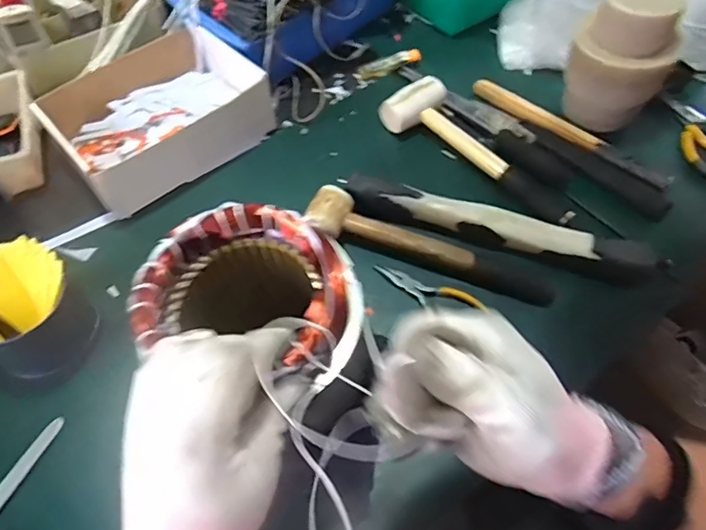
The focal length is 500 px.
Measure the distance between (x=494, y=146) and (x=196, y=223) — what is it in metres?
0.41

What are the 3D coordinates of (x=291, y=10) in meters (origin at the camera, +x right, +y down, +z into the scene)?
(-0.082, -0.337, 0.655)

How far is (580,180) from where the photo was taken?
0.57m

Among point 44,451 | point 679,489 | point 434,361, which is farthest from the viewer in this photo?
point 44,451

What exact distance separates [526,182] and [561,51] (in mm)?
238

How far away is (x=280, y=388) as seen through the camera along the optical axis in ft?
0.93

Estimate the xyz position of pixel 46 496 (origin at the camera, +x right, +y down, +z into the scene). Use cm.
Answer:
(-26.1, 19.7, 41.4)

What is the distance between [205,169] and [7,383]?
1.059ft

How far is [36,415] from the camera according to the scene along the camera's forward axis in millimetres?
454

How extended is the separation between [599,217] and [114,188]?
554 millimetres

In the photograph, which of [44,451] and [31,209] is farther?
[31,209]

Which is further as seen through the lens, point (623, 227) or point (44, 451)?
point (623, 227)

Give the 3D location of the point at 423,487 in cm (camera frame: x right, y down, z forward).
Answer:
(5.6, 17.8, 40.0)

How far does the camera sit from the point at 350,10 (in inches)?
26.75

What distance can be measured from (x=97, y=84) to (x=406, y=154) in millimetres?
427

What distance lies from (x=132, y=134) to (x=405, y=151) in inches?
13.89

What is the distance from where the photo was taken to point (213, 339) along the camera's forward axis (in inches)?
10.83

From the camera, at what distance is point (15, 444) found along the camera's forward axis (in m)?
0.44

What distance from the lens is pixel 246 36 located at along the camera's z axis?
0.63 metres

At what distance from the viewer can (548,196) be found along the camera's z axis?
1.885 ft

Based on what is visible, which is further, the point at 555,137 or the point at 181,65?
the point at 181,65

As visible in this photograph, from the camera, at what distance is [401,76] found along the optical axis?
71.2 cm

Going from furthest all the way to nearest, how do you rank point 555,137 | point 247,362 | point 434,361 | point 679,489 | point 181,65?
point 181,65 > point 555,137 > point 679,489 > point 247,362 > point 434,361
